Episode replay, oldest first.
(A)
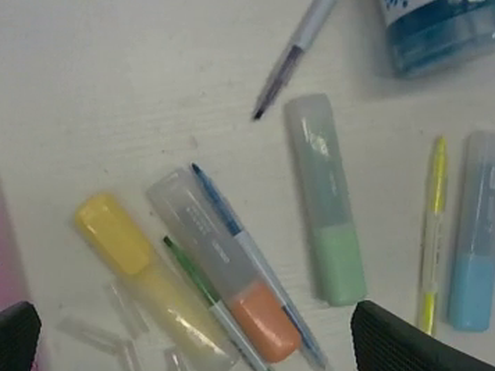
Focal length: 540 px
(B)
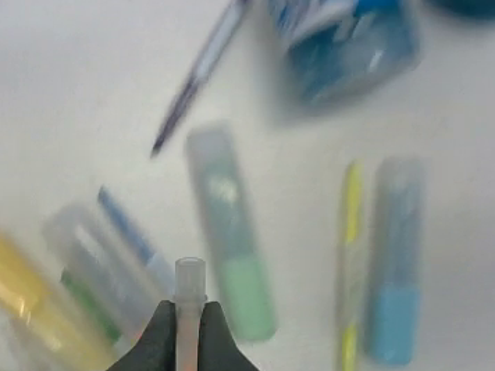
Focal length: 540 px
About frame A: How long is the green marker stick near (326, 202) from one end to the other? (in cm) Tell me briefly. 11.6 centimetres, roughly.
